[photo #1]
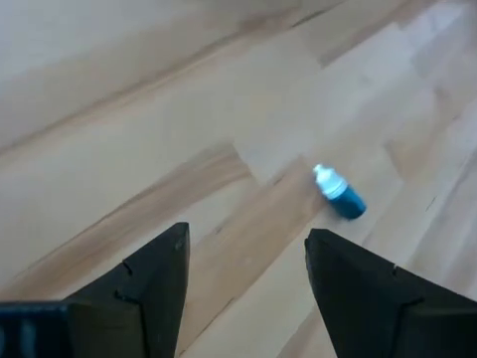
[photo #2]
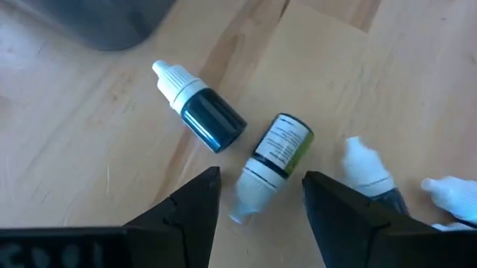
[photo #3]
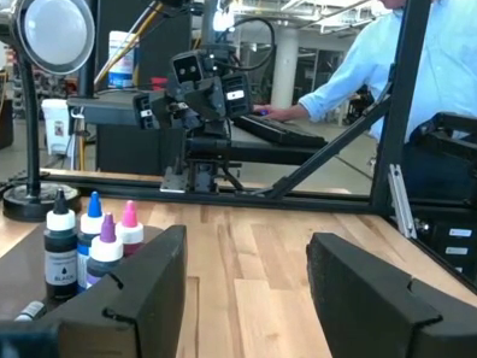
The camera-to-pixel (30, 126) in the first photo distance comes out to 0.167 m.
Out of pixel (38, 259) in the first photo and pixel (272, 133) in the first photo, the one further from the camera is pixel (272, 133) in the first photo.
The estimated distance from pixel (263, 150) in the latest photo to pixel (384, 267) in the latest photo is 0.916 m.
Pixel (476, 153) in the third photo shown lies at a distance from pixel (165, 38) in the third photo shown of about 1.049 m.
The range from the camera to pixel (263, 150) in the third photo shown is 0.995 m.
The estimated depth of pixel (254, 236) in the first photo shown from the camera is 0.245 m.
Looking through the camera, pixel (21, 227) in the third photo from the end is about 0.155 m away.
